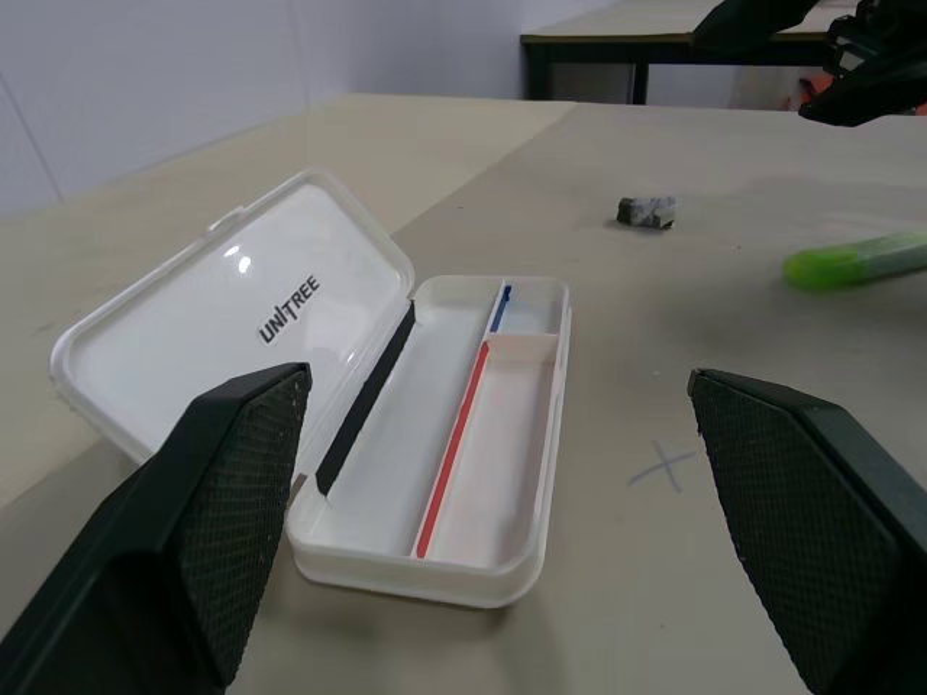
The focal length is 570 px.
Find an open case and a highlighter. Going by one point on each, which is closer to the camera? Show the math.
Open case: pixel (436, 436), depth ≈ 24.0 cm
Highlighter: pixel (858, 259), depth ≈ 31.3 cm
Depths: 24.0 < 31.3
Closer to the camera: open case
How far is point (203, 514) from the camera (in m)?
0.062
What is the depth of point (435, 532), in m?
0.198
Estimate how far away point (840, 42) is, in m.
0.259
